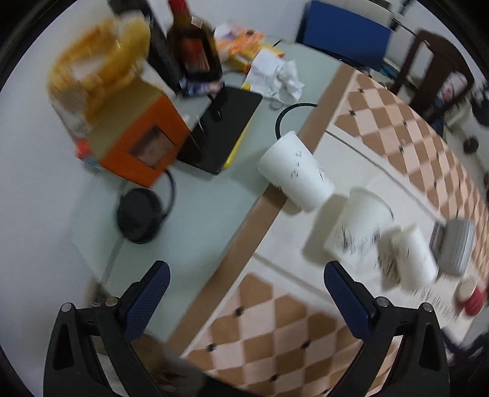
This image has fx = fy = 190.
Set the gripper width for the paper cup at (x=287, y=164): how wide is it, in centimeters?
5.8 cm
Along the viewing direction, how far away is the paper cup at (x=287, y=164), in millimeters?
215 mm
